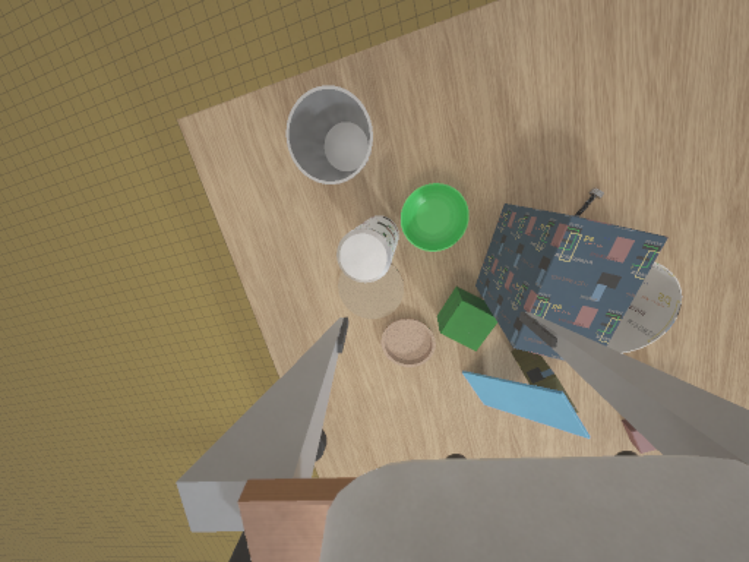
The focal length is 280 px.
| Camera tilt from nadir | 20° |
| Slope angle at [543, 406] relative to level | 47° |
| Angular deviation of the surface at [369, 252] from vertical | 90° |
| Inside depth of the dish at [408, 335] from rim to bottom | 0.4 inches |
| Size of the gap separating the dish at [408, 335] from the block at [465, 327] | 0.7 inches |
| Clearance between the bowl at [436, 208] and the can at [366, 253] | 0.3 inches |
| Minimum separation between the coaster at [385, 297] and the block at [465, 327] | 2.2 inches |
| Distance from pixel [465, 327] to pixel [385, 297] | 4.7 inches |
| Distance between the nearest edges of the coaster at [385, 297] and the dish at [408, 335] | 0.5 inches |
